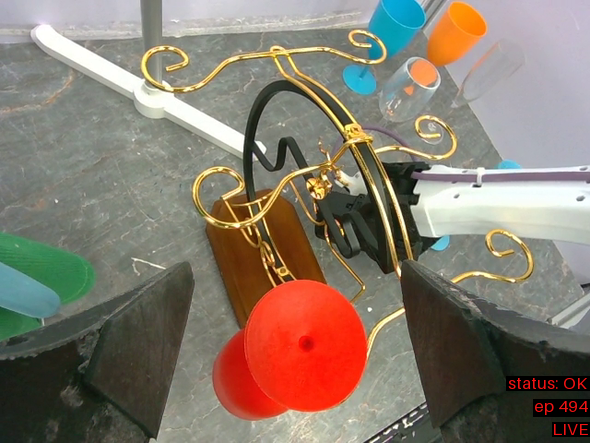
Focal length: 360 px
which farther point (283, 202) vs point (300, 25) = Point (300, 25)
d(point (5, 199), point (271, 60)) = 47.2 cm
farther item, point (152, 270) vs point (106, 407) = Point (152, 270)
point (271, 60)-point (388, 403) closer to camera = Point (388, 403)
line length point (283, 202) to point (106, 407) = 47.4 cm
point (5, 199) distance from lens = 44.1 cm
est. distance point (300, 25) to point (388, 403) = 69.6 cm
